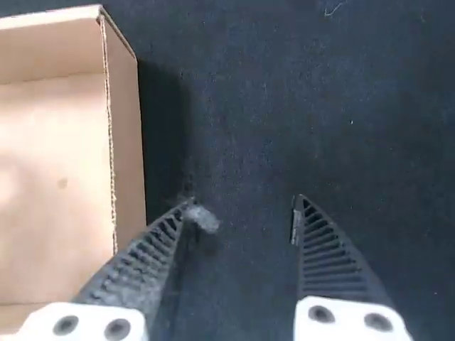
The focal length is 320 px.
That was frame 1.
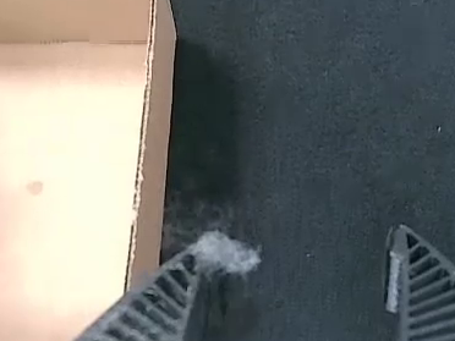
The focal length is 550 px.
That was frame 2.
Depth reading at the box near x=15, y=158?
0.23 meters
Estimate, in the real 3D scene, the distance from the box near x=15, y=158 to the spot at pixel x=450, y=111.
0.18 meters
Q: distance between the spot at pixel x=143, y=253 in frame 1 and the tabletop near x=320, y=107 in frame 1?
0.15 meters
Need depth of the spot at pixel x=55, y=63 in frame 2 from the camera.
0.25 meters
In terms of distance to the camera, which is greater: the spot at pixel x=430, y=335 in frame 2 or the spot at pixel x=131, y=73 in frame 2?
the spot at pixel x=131, y=73 in frame 2
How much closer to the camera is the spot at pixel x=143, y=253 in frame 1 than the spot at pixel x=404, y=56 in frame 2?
0.14 meters
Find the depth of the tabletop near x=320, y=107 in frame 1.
0.20 meters
